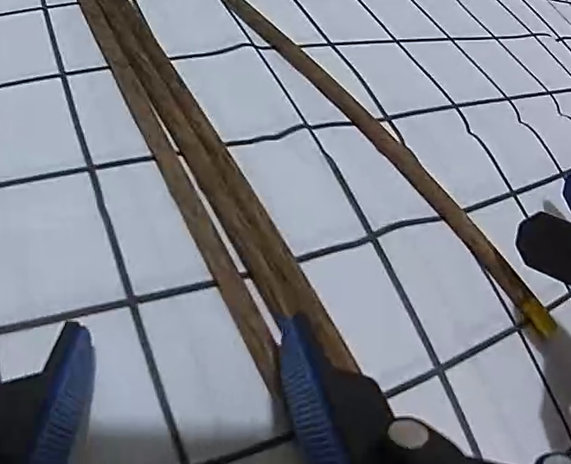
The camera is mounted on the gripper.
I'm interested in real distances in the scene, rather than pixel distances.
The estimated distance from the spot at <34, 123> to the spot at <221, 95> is 2.7 inches.
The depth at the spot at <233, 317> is 5.7 inches.
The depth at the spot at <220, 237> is 6.1 inches.
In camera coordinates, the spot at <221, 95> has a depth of 7.5 inches.
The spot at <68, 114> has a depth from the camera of 6.6 inches.
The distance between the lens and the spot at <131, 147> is 6.5 inches.
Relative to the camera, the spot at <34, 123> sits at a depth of 6.3 inches.
